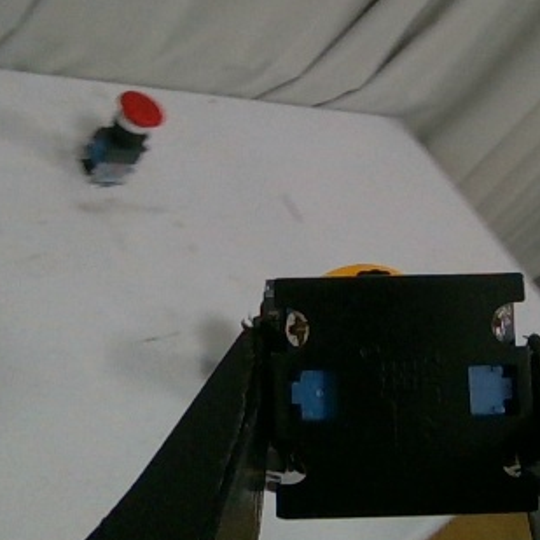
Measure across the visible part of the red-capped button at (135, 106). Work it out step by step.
True span: about 3.7 cm
Opposite edges: (121, 95), (159, 125)
Span in the image = sqrt((159 - 121)^2 + (125 - 95)^2) = 48 px
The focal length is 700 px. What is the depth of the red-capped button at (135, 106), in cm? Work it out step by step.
Distance = focal length * true span / span in the image = 700 * 3.7 / 48 = 54.0 cm
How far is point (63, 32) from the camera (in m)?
0.58
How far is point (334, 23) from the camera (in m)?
0.74
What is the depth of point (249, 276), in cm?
59.7
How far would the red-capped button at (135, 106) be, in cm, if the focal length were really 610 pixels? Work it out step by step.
Distance = focal length * true span / span in the image = 610 * 3.7 / 48 = 47.0 cm
